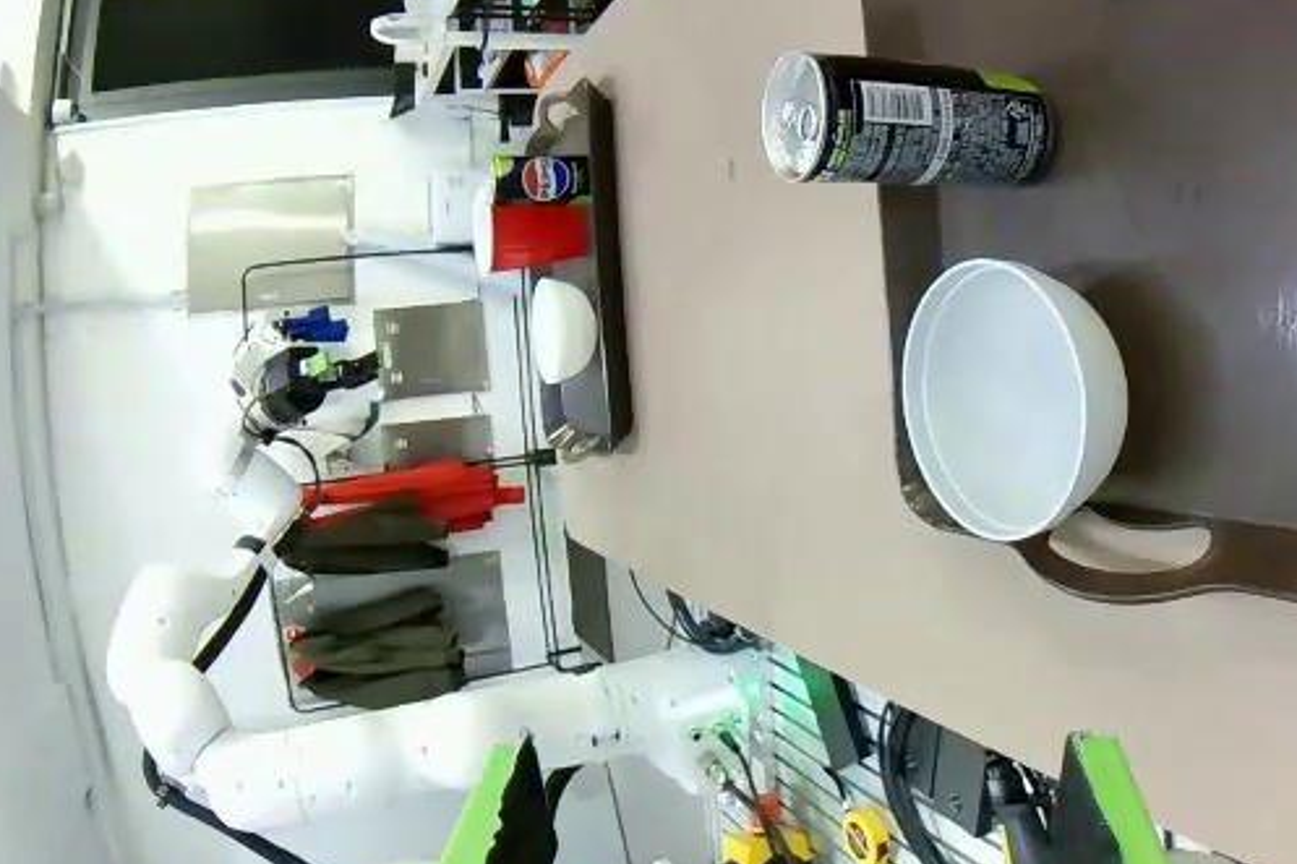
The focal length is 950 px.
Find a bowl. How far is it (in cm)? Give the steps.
Position in the image: (1013, 395)
Opposite edges: (1015, 264), (1015, 541)
Apparent size = 541 - 264 = 277 px
Actual size: about 11.3 cm
Distance from the camera = focal length * actual size / apparent size = 950 * 11.3 / 277 = 38.8 cm
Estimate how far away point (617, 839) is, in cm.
467.0
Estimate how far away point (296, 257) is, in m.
3.850
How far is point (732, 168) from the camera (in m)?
0.669
